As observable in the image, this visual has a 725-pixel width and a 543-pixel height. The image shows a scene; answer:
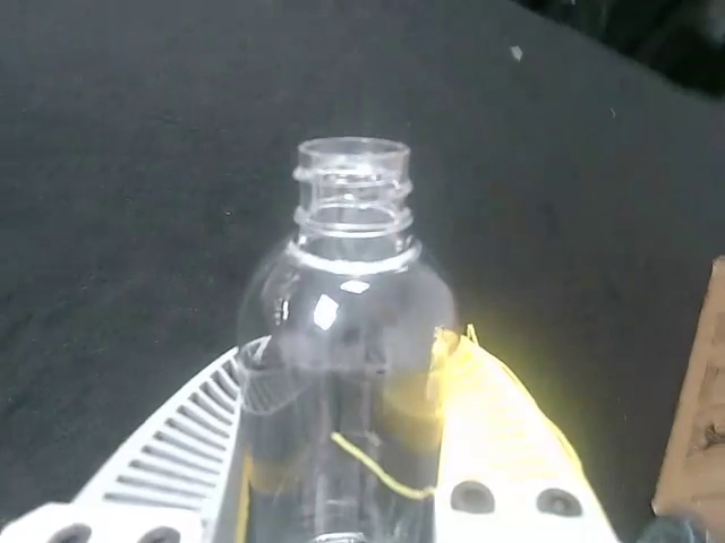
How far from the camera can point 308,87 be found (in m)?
0.325

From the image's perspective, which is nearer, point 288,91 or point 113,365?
point 113,365

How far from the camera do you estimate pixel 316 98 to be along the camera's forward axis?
12.64 inches

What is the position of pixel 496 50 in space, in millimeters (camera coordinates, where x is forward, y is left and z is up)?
(374, -107, 156)

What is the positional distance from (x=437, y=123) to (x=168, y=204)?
0.169 metres

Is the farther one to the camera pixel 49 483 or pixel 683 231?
pixel 683 231

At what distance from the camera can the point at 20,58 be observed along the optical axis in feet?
0.973

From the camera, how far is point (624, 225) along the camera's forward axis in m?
0.296

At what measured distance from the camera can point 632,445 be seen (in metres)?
0.225

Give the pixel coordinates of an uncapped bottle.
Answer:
(346, 284)

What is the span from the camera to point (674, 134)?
1.147 feet

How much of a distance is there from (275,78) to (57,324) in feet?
0.634

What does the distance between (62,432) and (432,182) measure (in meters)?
0.215

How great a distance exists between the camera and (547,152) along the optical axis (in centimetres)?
32.0

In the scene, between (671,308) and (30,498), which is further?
(671,308)

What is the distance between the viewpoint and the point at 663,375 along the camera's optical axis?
24.6 cm

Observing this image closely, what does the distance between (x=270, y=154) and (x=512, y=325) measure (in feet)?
0.520

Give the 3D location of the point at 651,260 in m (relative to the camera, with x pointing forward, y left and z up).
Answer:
(0.284, -0.166, 0.002)
